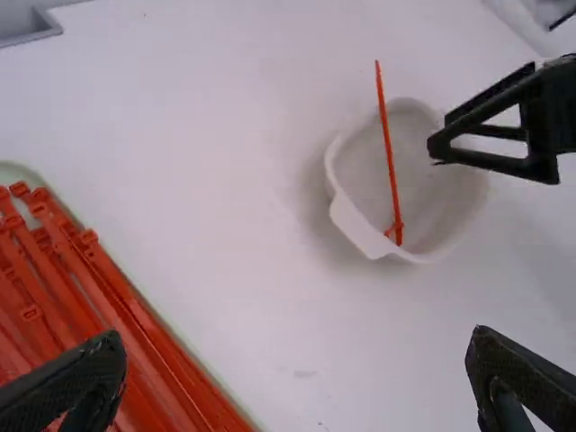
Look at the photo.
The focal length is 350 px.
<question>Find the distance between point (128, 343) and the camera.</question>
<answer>About 0.215 metres.</answer>
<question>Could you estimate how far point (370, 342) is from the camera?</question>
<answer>It's about 0.285 metres away.</answer>
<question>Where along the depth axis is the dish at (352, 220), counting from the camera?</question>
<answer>The camera is 0.281 metres from the dish at (352, 220).</answer>
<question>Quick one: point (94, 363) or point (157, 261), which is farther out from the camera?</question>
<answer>Looks like point (157, 261).</answer>
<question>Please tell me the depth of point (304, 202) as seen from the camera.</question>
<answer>0.324 metres from the camera.</answer>
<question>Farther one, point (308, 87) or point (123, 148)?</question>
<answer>I think point (308, 87).</answer>
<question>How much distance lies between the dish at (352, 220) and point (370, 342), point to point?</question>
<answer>Best guess: 0.101 metres.</answer>
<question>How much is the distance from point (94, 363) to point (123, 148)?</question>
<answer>roughly 0.240 metres</answer>
